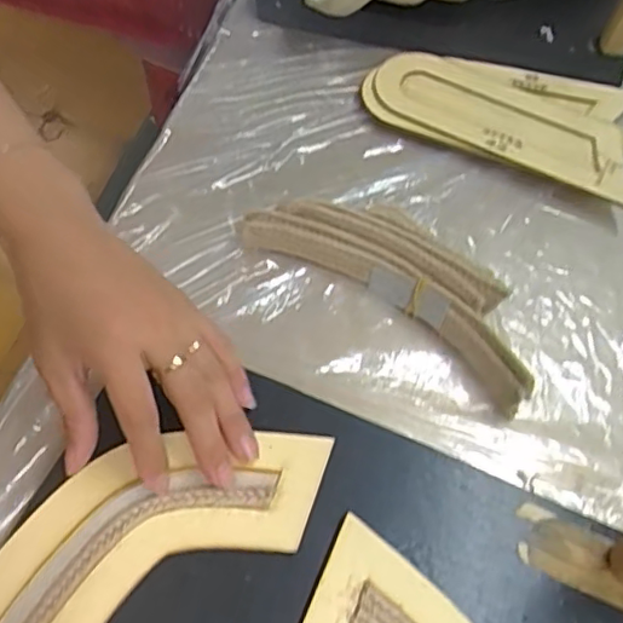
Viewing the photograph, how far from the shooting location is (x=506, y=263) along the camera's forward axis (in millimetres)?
474

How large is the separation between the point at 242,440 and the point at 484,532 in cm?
12.9

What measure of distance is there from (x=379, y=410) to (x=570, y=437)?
0.358ft

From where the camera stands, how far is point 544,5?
1.953 feet

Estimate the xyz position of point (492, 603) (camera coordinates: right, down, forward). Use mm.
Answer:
(86, 139, 326)

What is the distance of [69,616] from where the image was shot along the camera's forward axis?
11.46 inches

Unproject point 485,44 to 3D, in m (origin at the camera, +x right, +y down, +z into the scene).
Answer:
(0.139, -0.214, 0.582)

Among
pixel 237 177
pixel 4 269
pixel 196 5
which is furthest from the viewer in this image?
pixel 4 269

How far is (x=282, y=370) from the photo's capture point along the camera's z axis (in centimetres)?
39.4

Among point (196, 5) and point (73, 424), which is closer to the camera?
point (73, 424)

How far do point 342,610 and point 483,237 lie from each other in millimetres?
274

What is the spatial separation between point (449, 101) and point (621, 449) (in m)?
0.28

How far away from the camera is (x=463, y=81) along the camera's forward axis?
1.797ft

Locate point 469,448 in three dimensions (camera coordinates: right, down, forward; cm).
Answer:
(8.9, 7.8, 39.1)

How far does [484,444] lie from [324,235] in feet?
0.52

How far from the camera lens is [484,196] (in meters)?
0.50

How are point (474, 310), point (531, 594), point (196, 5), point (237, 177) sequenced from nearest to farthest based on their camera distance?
1. point (531, 594)
2. point (474, 310)
3. point (237, 177)
4. point (196, 5)

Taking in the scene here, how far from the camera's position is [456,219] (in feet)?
1.61

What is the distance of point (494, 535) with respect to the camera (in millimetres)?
344

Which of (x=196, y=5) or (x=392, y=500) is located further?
(x=196, y=5)

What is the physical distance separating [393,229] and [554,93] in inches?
8.31

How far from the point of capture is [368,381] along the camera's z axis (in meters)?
0.40

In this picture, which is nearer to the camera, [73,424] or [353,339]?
[73,424]
